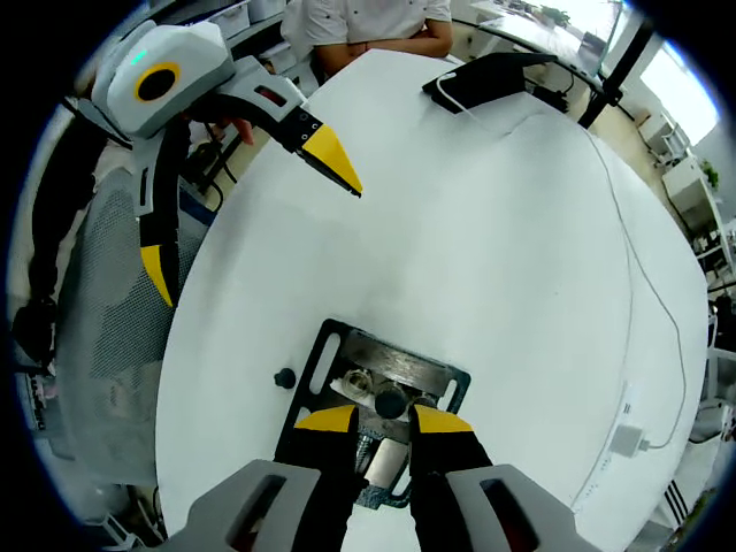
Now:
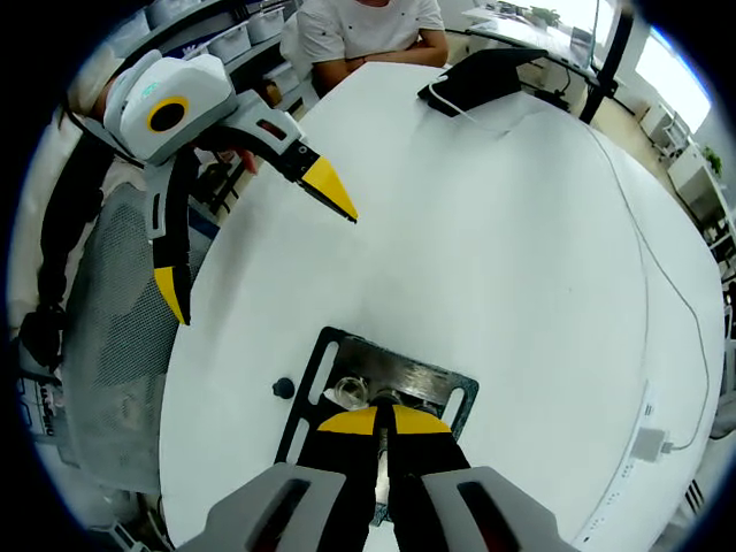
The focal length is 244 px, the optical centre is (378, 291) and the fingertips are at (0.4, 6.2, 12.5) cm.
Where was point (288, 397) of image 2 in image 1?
[289, 387]
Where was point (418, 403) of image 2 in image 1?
[418, 394]
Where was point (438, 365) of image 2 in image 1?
[435, 358]
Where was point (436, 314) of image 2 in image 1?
[433, 309]
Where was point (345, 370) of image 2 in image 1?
[348, 362]
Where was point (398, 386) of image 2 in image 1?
[399, 378]
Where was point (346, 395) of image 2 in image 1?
[352, 386]
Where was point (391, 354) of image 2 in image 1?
[392, 348]
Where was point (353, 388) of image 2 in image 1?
[356, 379]
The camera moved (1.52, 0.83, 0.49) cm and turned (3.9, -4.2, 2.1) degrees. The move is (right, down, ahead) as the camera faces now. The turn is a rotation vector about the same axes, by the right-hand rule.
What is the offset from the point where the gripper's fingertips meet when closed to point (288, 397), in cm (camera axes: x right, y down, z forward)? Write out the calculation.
In image 1: (289, 387)
Lens distortion: too large to triangulate
Depth by eye ≈ 18.4 cm
Right of the camera ≈ -7.7 cm
Down from the camera ≈ 9.1 cm
From the fingertips = (right, down, depth) - fingertips = (-7.7, 9.1, 18.4) - (0.4, 6.2, 12.5) = (-8.1, 2.9, 5.9) cm
Between the fingers? no
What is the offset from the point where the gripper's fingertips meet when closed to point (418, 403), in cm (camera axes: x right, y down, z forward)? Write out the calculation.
In image 1: (418, 394)
Lens distortion: small
With the camera's turn undone = (418, 394) rotated by (-3.9, 4.2, -2.1) degrees = (443, 414)
Parallax in x = 443 - 418 = 25 px
Pixels from centre = 443 - 378 = 65 px
Depth = (focal length × move right - pixels from centre × move ahead) / parallax = (244 × 1.52 - 65 × 0.49) / 25 = (370.88 - 31.85) / 25 = 339.03 / 25 = 13.6 cm
Right of the camera ≈ 2.4 cm
Down from the camera ≈ 6.8 cm
From the fingertips = (right, down, depth) - fingertips = (2.4, 6.8, 13.6) - (0.4, 6.2, 12.5) = (2.0, 0.6, 1.1) cm
Between the fingers? maybe
